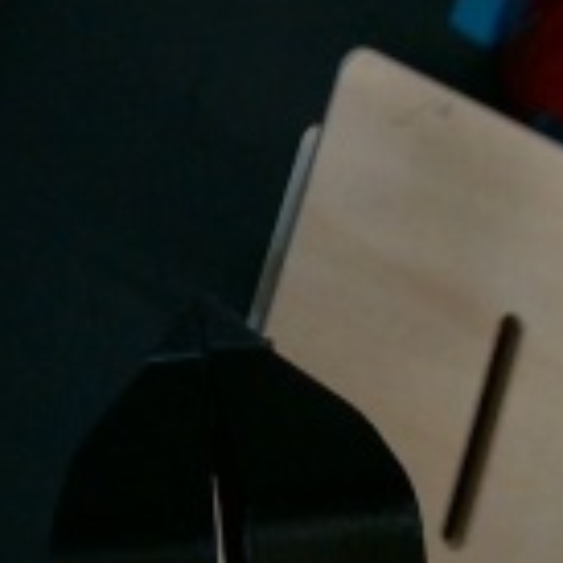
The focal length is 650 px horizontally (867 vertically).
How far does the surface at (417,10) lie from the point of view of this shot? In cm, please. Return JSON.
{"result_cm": 36.0}
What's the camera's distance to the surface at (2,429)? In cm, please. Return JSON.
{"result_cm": 33.2}
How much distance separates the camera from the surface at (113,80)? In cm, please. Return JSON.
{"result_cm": 34.5}
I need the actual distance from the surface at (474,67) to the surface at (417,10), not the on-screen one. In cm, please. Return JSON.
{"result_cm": 3.9}
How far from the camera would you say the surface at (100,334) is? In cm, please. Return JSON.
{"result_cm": 34.0}
